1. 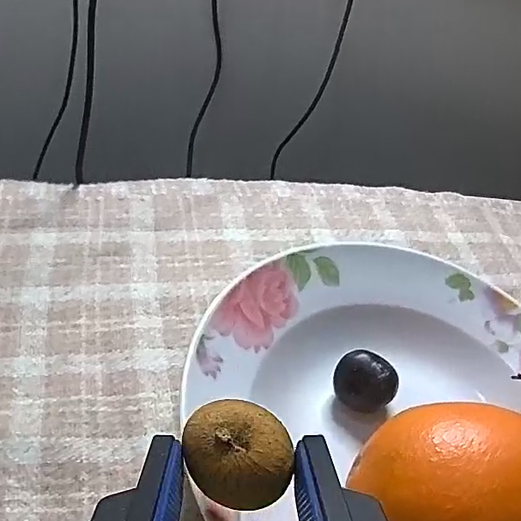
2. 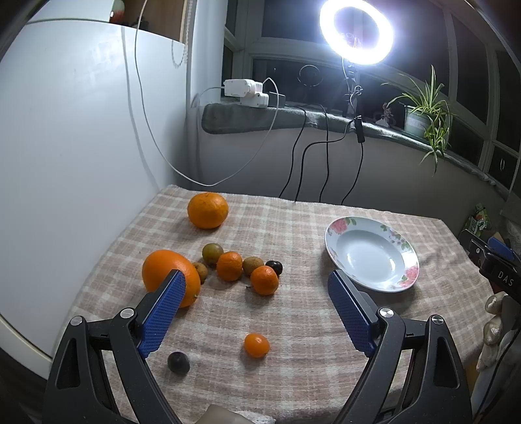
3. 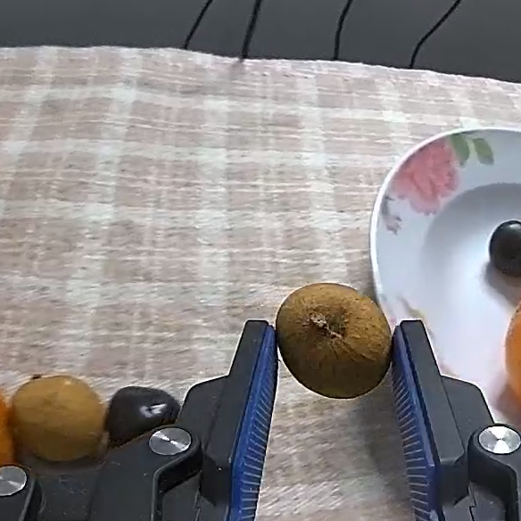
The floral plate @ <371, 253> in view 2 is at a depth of 307 millimeters.
